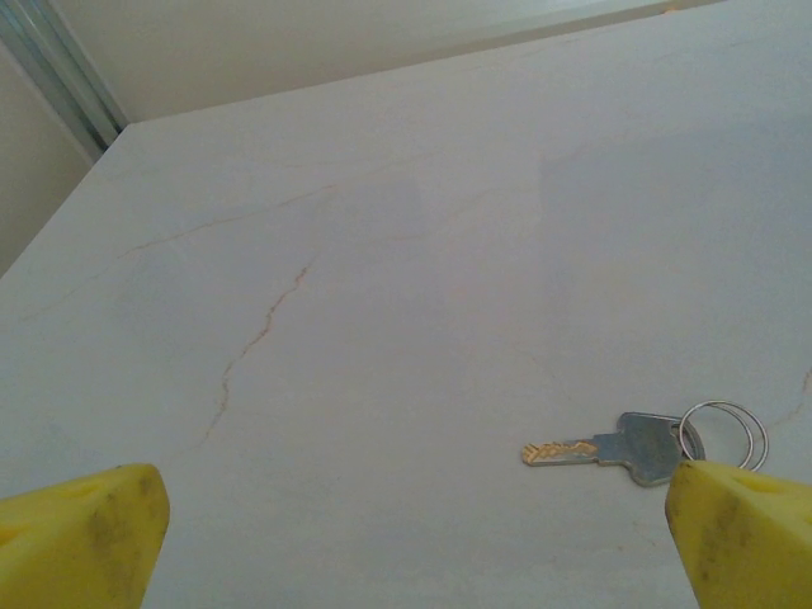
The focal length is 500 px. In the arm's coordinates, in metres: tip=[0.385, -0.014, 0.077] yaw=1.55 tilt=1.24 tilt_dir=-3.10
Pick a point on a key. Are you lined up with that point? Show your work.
Key: at (643, 444)
Spot straight below the gripper: (457, 589)
Error right in the picture ≈ 0.060 m
Error up in the picture ≈ 0.036 m
Picture right, in the arm's axes = (cos(yaw), sin(yaw)) = (cos(1.55), sin(1.55)) = (0.021, 1.000)
Picture up, in the arm's axes = (-sin(yaw), cos(yaw)) = (-1.000, 0.021)
Move = error right × picture right + error up × picture up = 0.060 × (0.021, 1.000) + 0.036 × (-1.000, 0.021) = (-0.035, 0.061) m
New position = tip + move = (0.385, -0.014) + (-0.035, 0.061) = (0.350, 0.047) m
Distance to move = √((-0.035)² + 0.061²) = 0.070 m
Lined up (within 0.02 m)? 0.070 ≥ 0.02, so no
